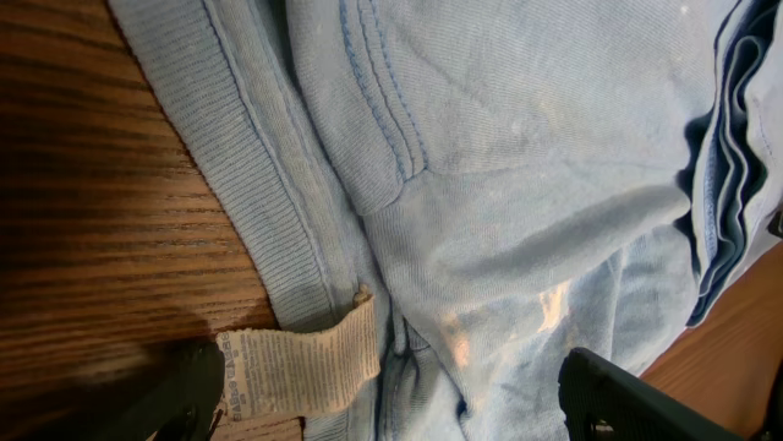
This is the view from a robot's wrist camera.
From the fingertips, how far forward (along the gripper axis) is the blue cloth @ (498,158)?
5 cm
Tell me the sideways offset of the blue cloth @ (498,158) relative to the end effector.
right 3 cm
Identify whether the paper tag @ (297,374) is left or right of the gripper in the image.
left
